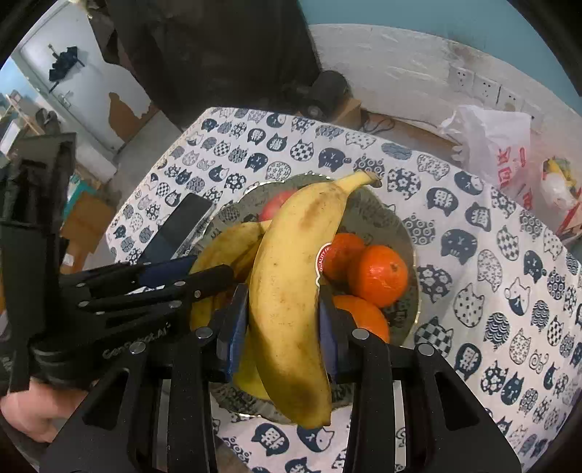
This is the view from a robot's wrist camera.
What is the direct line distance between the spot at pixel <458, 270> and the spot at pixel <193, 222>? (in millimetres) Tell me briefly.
Between the spot at pixel <458, 270> and the spot at pixel <193, 222>, the distance is 349 mm.
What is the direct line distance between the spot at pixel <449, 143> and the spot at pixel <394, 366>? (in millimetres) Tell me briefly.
Between the spot at pixel <449, 143> and the spot at pixel <394, 366>, the distance is 858 mm.
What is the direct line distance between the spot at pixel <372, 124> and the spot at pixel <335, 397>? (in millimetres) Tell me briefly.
Between the spot at pixel <372, 124> and the spot at pixel <335, 397>, the distance is 903 mm.
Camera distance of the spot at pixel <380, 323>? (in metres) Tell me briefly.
The camera sees the spot at pixel <380, 323> at a depth of 0.132 m.
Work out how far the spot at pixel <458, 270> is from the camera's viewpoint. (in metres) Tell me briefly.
The spot at pixel <458, 270> has a depth from the camera of 0.158 m.
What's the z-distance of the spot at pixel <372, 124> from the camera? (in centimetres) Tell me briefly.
Relative to the camera, the spot at pixel <372, 124> sits at a depth of 76.5 cm.
